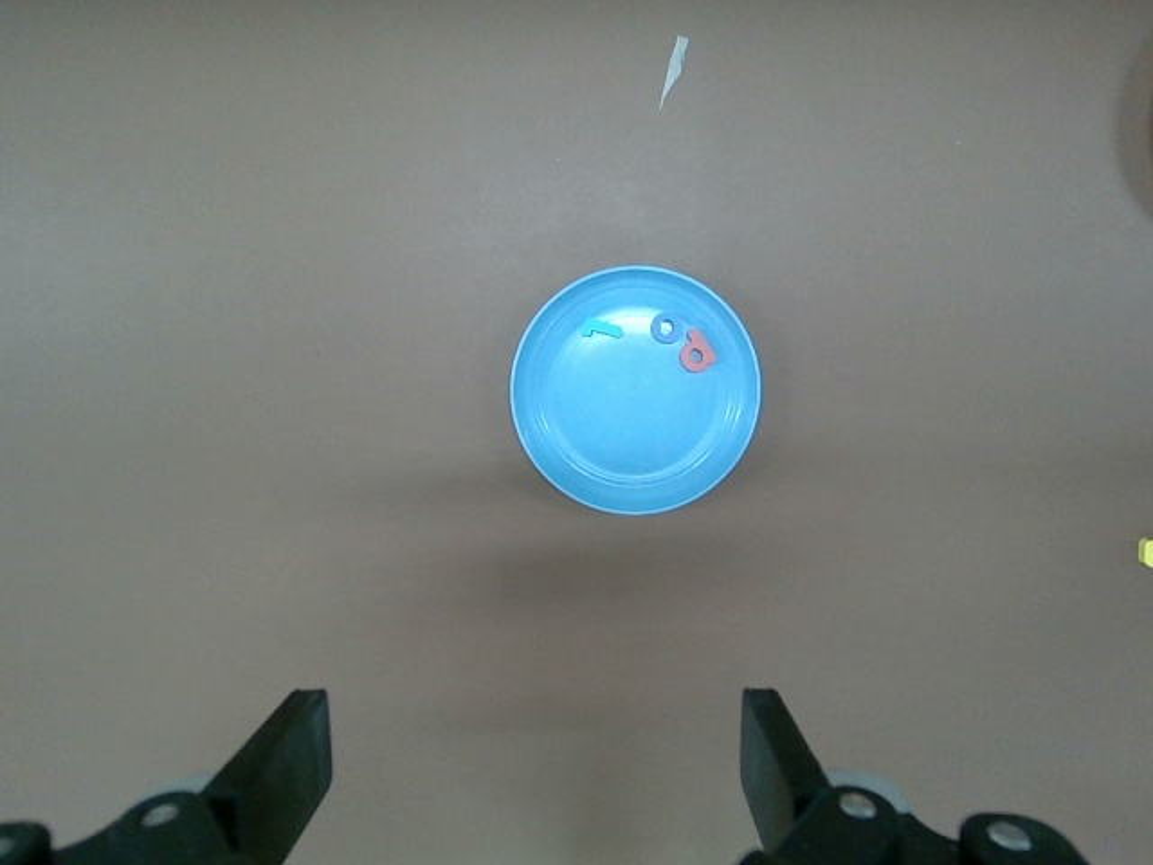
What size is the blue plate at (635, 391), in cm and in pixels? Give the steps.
Physical size: about 19.6 cm
Edges: (510, 391), (759, 391)
Apparent size = 759 - 510 = 249 px
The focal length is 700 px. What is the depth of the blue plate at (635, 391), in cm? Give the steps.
Depth = focal length * physical size / apparent size = 700 * 19.6 / 249 = 55.1 cm
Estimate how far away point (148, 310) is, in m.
0.574
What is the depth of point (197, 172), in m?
0.555
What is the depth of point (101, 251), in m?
0.567
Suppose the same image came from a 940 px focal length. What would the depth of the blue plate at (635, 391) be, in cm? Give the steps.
Depth = focal length * physical size / apparent size = 940 * 19.6 / 249 = 74.0 cm
